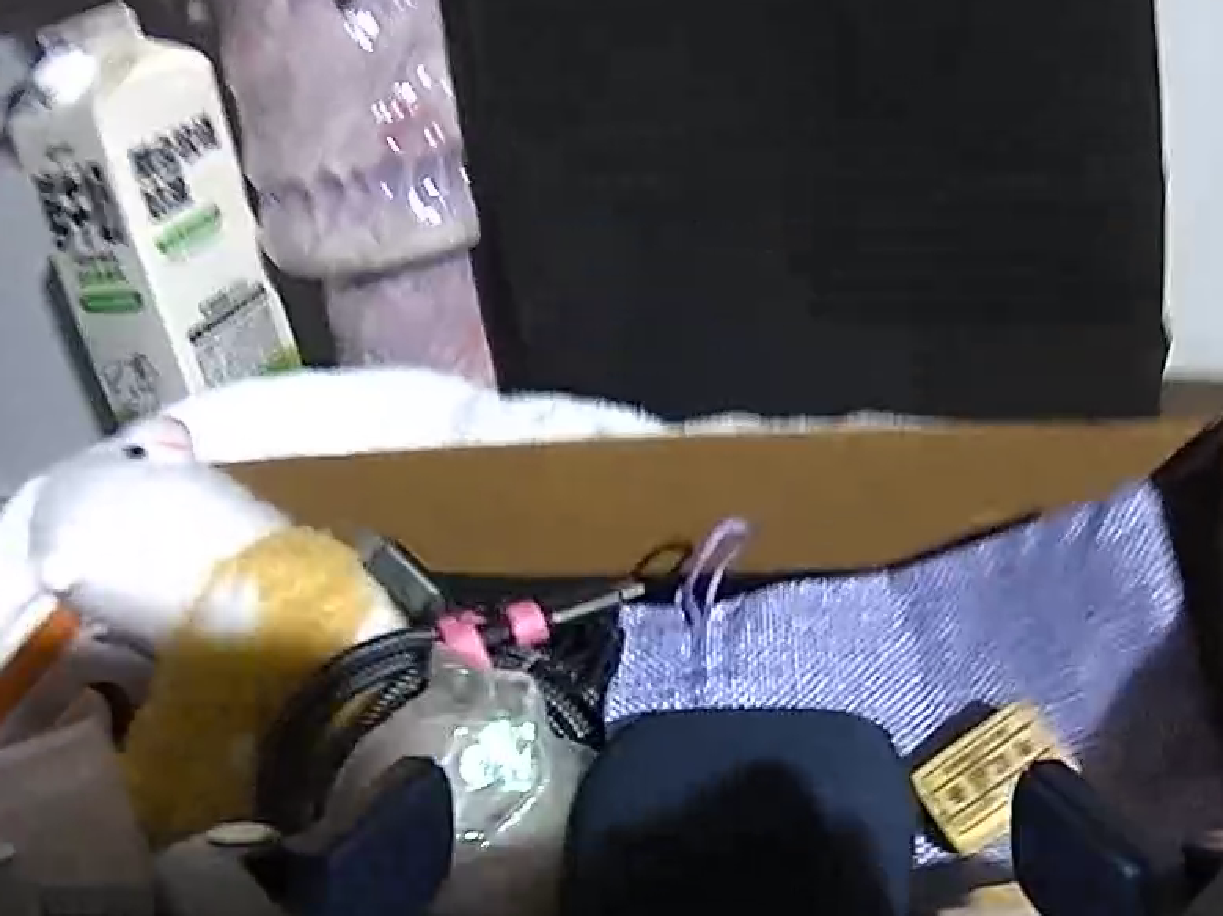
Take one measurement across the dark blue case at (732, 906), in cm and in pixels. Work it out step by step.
Actual size ≈ 6.6 cm
Endpoints: (561, 908), (908, 904)
Size in pixels = √((908 − 561)² + (908 − 904)²) = 347 px
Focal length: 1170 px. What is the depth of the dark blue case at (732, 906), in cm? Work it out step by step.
Depth = focal length × actual size ÷ size in pixels = 1170 × 6.6 ÷ 347 = 22.3 cm
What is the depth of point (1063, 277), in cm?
37.5
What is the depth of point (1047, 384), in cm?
39.7
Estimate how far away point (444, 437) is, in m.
0.428
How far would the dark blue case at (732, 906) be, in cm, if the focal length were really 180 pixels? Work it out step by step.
Depth = focal length × actual size ÷ size in pixels = 180 × 6.6 ÷ 347 = 3.4 cm
